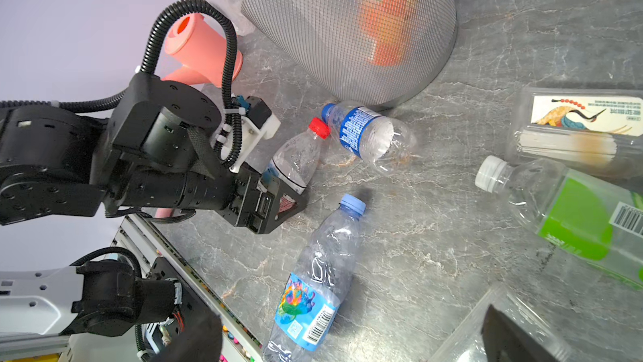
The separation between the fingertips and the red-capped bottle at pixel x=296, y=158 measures 309 millimetres.
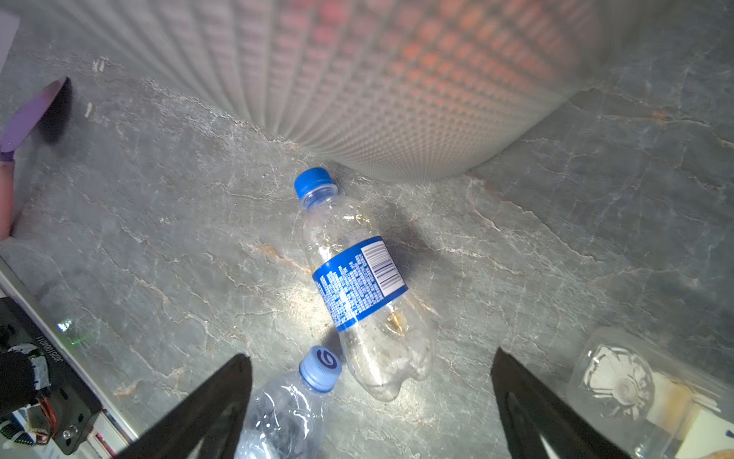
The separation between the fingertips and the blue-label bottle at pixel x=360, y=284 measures 73 millimetres.
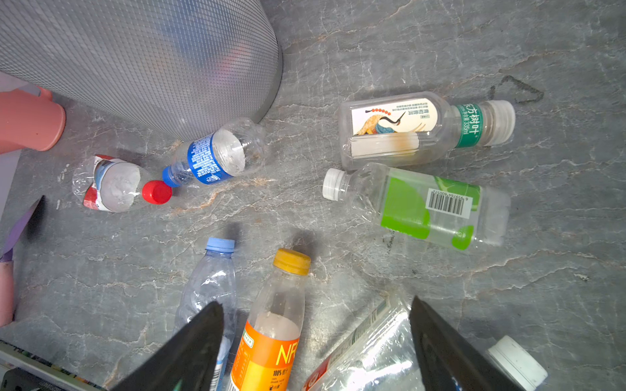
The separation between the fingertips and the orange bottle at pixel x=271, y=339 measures 145 millimetres.
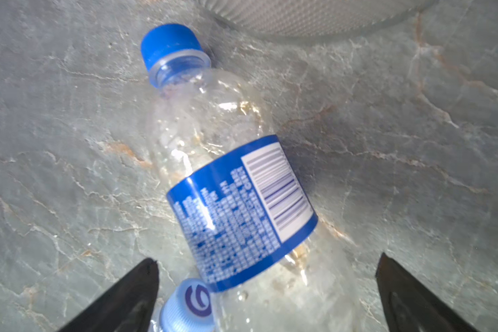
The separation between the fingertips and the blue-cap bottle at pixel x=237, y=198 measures 34 millimetres.
